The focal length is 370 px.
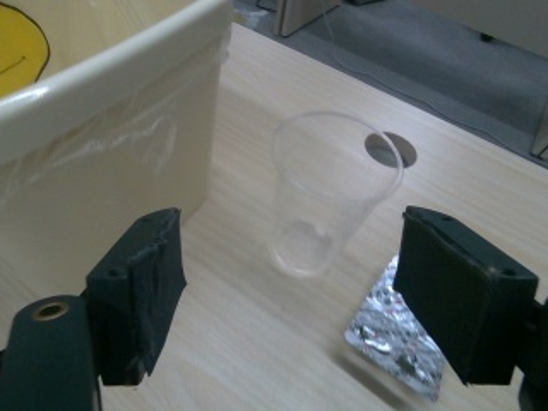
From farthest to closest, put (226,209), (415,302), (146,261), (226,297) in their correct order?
(226,209) > (226,297) > (415,302) > (146,261)

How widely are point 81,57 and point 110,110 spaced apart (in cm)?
17.4

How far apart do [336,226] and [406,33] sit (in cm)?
195.6

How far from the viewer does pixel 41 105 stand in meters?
0.115

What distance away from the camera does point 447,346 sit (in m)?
0.081

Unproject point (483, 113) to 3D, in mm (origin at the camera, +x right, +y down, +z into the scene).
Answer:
(839, -367, 1525)

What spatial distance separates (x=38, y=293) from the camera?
0.220m

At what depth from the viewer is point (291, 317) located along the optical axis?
0.779 feet

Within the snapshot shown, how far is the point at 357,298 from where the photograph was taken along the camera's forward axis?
25.3 centimetres

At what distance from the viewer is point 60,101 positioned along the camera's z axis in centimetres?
11.9

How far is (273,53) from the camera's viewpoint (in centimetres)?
42.5

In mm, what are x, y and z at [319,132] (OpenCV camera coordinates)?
(27, -44, 225)

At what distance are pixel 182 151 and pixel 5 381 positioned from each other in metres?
0.173

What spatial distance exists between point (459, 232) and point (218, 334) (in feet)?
0.570

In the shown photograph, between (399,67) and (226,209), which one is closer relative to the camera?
(226,209)

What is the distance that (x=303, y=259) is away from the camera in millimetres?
243

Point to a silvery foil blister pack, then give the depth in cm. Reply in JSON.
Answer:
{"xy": [393, 336], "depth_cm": 22.4}
